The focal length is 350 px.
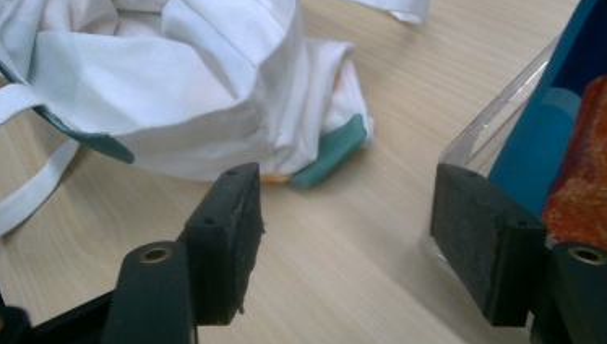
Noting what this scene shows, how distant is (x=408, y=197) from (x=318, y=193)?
0.185 feet

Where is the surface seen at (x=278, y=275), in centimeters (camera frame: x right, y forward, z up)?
(-1.4, 20.3, -5.9)

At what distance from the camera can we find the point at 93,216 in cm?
24.4

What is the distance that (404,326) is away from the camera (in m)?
0.179

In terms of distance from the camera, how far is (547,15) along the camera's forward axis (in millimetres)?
297

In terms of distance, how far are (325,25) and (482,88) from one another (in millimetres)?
154

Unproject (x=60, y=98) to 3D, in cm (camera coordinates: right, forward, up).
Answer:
(-18.5, 27.2, 5.6)

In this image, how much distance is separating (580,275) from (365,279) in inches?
5.55

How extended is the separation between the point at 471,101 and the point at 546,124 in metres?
0.109

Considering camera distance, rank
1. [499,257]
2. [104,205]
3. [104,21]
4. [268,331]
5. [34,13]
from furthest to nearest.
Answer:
1. [104,21]
2. [34,13]
3. [104,205]
4. [268,331]
5. [499,257]

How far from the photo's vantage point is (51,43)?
0.894 feet

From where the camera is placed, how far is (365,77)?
0.284 m

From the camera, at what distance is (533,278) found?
7.0cm

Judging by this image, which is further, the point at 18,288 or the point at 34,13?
the point at 34,13

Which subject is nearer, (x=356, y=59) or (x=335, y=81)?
(x=335, y=81)

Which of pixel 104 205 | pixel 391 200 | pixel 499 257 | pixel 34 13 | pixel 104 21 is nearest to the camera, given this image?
pixel 499 257

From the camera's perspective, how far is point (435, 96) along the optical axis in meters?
0.263

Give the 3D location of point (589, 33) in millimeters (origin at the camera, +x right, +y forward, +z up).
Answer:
(106, 125, 51)

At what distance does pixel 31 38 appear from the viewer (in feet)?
0.904

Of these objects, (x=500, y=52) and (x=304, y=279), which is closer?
(x=304, y=279)

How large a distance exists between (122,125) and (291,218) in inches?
5.46

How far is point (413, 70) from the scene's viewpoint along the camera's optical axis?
11.06 inches

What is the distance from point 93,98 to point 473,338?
0.288 m
